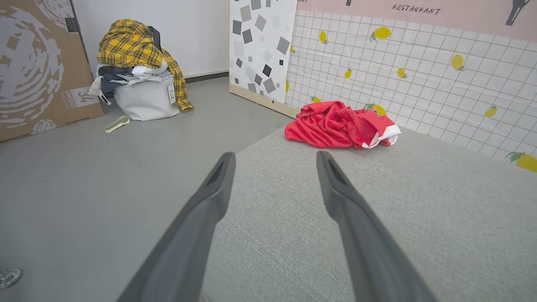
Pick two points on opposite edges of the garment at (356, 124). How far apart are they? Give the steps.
Real span ≈ 21.2 cm
Opposite edges: (289, 124), (396, 125)
Apparent span = √((396 - 289)² + (125 - 124)²) = 107 px
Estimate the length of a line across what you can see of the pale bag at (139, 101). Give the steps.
Real span ≈ 31.3 cm
Opposite edges: (119, 106), (174, 95)
Apparent span = √((174 - 119)² + (106 - 95)²) = 56 px
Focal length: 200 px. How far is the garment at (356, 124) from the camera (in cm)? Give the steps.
Depth = focal length · real span / apparent span = 200 · 21.2 / 107 = 39.6 cm
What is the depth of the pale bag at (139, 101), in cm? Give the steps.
Depth = focal length · real span / apparent span = 200 · 31.3 / 56 = 111.8 cm
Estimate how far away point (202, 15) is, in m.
1.66
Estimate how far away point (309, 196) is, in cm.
30.5
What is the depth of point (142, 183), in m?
0.80
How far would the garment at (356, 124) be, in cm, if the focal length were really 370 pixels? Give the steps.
Depth = focal length · real span / apparent span = 370 · 21.2 / 107 = 73.3 cm
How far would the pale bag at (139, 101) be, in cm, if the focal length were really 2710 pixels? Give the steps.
Depth = focal length · real span / apparent span = 2710 · 31.3 / 56 = 1514.7 cm
